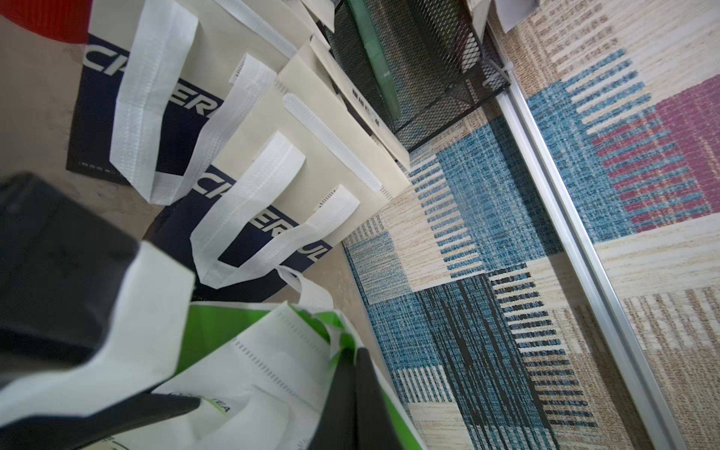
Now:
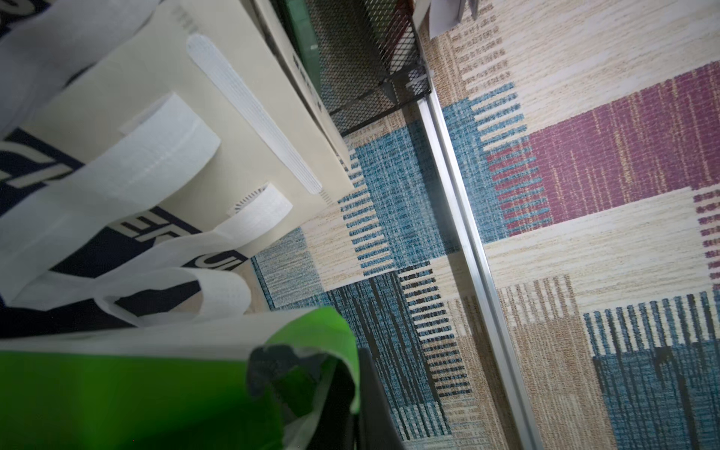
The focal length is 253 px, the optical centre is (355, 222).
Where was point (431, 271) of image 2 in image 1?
[529, 275]
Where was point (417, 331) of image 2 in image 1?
[516, 341]
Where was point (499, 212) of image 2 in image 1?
[618, 203]
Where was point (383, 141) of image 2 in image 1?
[463, 142]
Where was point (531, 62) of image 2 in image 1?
[650, 18]
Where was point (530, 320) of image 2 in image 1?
[685, 344]
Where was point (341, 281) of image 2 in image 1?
[428, 283]
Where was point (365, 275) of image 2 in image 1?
[452, 277]
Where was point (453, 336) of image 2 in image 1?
[564, 353]
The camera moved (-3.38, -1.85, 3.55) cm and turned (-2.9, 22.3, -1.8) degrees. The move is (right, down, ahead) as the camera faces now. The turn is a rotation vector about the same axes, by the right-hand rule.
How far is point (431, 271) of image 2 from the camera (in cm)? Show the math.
In image 1: (529, 275)
Lens distortion: small
Corrected for the turn = (529, 275) rotated by (2.9, -22.3, 1.8) degrees = (408, 258)
Shift in x = 408 − 431 = -23 px
Pixels from centre = 408 − 355 = 53 px
Depth = (focal length × move right − pixels from centre × move ahead) / shift = (253 × (-3.38) − 53 × 3.55) / (-23) = (-855.14 − 188.15) / (-23) = -1043.29 / (-23) = 45.4 cm
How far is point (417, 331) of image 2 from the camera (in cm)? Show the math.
In image 1: (516, 341)
Lens distortion: small, but non-square pixels can throw off triangulation
Depth ≈ 46.9 cm
